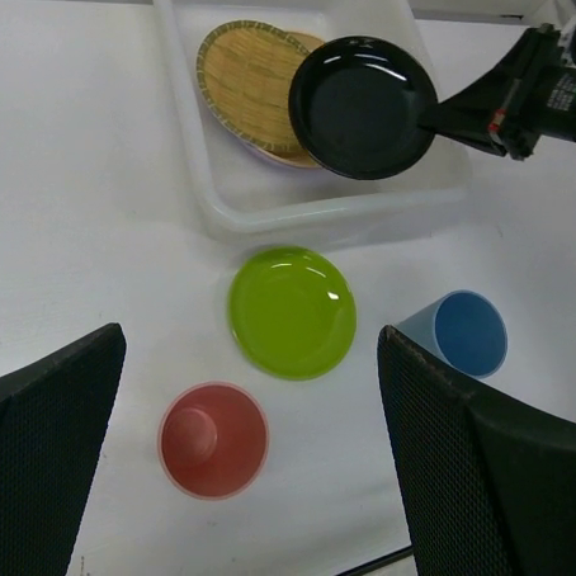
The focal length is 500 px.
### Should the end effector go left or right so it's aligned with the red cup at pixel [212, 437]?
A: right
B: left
B: left

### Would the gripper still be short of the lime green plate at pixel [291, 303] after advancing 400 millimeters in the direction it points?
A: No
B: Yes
A: No

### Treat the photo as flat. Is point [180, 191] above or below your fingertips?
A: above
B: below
A: above

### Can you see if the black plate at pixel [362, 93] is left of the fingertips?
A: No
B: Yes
A: No

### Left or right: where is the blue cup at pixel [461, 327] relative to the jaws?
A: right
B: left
A: right

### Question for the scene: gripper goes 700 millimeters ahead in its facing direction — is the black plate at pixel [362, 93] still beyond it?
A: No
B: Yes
A: No

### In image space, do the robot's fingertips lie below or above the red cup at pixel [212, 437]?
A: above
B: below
A: above

